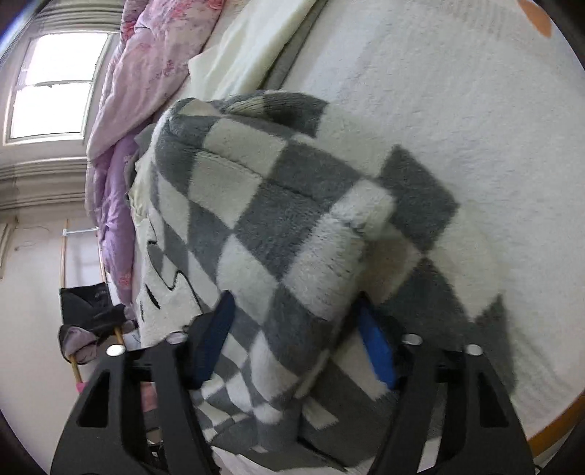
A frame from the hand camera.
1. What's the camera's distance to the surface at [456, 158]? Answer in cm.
7.3
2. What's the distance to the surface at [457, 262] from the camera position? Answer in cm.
7.8
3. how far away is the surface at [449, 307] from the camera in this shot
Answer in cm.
8.1
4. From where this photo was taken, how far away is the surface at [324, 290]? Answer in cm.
8.6
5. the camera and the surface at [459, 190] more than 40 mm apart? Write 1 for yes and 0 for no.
1
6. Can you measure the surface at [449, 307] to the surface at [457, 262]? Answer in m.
0.021
